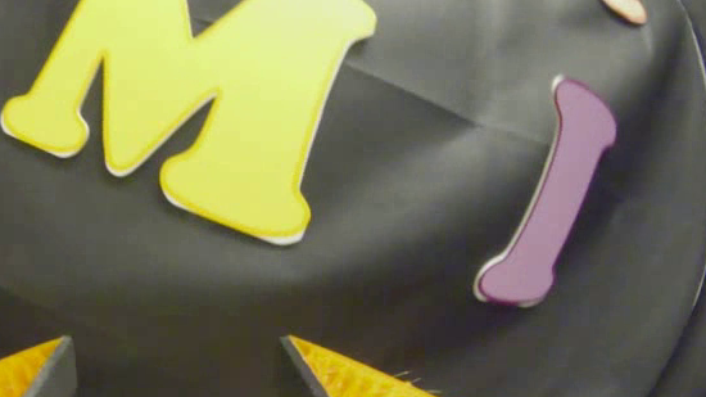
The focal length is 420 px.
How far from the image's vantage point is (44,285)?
310 mm

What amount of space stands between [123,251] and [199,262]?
74 mm

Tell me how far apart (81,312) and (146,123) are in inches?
8.99

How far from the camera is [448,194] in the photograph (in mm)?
436

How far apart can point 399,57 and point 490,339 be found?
387 millimetres

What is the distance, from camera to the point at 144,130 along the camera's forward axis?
1.164 ft

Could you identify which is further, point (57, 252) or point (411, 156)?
point (411, 156)

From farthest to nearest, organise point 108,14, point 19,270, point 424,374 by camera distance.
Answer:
point 424,374 > point 108,14 > point 19,270

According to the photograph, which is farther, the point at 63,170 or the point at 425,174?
the point at 425,174

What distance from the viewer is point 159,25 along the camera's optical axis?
0.37 m

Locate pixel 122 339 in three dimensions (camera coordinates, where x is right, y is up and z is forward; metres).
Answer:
(-0.212, -0.167, 0.340)

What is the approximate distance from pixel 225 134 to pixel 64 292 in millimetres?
242

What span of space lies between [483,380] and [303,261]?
1.027 ft

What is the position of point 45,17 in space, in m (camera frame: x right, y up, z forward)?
(-0.335, 0.243, 0.331)

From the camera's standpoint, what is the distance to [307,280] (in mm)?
393

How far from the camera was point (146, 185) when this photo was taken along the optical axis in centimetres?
35.3

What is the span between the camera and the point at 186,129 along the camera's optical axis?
369 mm

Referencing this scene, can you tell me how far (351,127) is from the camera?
1.365 ft

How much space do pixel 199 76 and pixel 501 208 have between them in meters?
0.37

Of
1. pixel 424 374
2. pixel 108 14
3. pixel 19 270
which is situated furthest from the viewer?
pixel 424 374

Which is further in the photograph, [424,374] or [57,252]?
[424,374]

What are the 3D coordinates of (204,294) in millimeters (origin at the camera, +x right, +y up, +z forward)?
(-134, -106, 363)

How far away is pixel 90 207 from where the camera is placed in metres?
0.33
